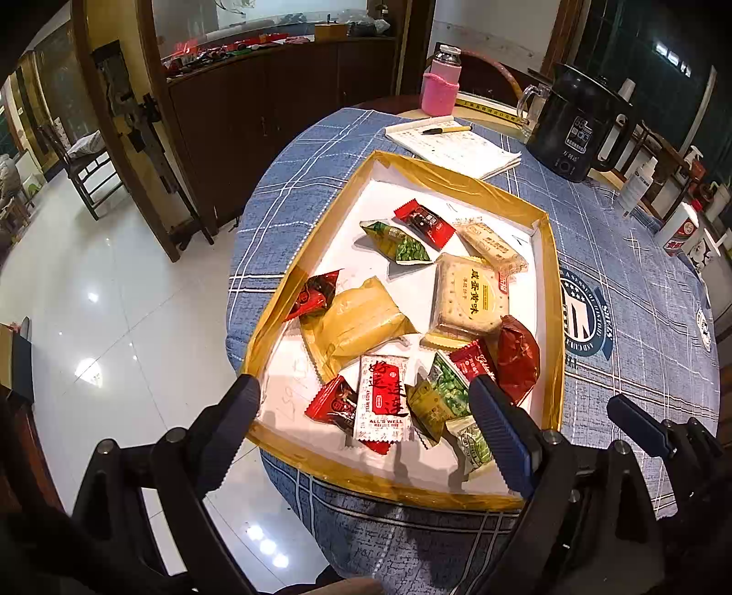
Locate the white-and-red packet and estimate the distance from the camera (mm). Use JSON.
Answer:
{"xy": [383, 399], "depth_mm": 182}

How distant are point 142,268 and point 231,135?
0.835 meters

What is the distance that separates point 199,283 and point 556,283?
4.310ft

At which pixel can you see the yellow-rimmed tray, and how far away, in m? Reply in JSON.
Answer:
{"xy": [547, 293], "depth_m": 0.242}

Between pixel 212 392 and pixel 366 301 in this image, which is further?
pixel 212 392

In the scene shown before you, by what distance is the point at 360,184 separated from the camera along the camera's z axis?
0.300m

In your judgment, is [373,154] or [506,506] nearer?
[506,506]

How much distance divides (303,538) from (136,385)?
0.904 metres

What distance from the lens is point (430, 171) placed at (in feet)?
0.987

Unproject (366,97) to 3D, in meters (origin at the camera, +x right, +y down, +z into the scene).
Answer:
(0.019, -1.165, 1.298)

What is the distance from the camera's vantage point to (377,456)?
0.180 meters

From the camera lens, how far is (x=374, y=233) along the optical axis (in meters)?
0.252

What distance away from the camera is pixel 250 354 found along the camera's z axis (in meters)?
0.171

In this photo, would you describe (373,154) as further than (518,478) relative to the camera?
Yes

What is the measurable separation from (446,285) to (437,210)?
120 millimetres

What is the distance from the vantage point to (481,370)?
20.1 centimetres

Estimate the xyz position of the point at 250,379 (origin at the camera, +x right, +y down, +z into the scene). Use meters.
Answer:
(-0.045, 0.031, 0.103)

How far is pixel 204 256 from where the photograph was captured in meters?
1.217

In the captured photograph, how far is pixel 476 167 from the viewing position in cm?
36.7
